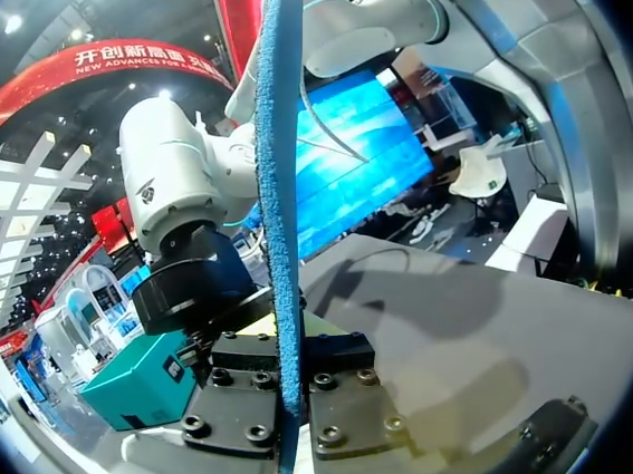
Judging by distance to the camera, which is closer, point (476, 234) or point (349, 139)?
point (476, 234)

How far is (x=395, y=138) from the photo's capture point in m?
2.410

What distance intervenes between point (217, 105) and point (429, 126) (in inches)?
201.89

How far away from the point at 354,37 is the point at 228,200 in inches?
10.76

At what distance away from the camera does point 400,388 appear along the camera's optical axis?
0.713ft

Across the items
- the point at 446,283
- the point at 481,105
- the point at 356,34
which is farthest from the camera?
the point at 481,105

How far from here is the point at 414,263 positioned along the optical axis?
0.458m

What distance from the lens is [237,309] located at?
169mm

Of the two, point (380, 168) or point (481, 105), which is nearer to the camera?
point (481, 105)

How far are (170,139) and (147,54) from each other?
15.181ft

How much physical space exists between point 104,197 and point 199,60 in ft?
15.317

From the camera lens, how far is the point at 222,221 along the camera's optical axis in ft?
0.714

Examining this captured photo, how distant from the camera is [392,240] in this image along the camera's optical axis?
267.0 cm

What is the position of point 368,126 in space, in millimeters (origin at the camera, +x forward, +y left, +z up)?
(2334, -585, 1193)

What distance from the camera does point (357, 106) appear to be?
226.1 centimetres

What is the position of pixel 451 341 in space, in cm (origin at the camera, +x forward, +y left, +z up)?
(23.3, -16.5, -12.8)

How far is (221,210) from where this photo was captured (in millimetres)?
209

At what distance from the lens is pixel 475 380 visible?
0.163 m

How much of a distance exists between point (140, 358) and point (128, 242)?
21.272 ft

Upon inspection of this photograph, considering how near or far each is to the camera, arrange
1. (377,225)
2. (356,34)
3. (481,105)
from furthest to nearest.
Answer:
(377,225), (481,105), (356,34)

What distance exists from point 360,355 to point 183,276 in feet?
0.338

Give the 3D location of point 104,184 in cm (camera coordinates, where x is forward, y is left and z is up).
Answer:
(454.8, 598.1, 140.8)

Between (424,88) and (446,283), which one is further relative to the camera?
(424,88)
